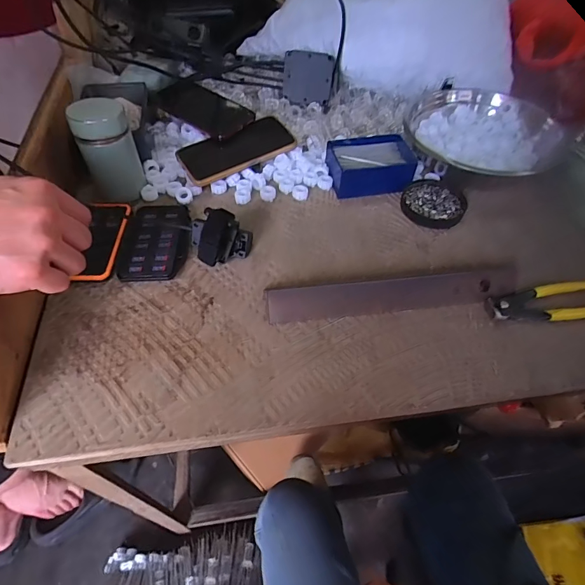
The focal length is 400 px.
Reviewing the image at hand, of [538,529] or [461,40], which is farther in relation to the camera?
[538,529]

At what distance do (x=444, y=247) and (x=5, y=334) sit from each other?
1.617 feet

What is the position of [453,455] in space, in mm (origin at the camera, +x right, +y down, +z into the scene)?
(244, 247, 603)

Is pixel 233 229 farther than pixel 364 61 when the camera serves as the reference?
No

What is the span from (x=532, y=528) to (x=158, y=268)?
3.721 feet

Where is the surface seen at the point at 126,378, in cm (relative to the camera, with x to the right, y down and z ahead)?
(-16.2, 8.3, 38.9)

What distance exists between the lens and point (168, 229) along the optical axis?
503 mm

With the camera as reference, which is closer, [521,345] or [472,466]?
[521,345]

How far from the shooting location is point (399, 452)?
1.100 metres

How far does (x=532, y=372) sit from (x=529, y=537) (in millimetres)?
891

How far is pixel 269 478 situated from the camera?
3.112 feet

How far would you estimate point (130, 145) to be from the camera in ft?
1.685

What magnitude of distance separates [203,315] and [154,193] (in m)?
0.222

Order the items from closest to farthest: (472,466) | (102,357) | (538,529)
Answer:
(102,357) < (472,466) < (538,529)

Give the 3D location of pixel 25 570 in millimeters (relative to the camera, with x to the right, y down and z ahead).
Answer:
(-618, 642, 921)

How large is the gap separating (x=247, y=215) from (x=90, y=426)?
1.026 ft

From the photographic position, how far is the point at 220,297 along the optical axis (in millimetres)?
451

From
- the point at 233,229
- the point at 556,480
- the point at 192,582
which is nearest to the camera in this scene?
the point at 233,229

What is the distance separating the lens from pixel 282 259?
493mm

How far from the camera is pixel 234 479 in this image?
1.040m

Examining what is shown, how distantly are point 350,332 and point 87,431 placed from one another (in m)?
0.269

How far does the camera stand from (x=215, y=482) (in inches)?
41.17

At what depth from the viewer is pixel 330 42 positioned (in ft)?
2.200
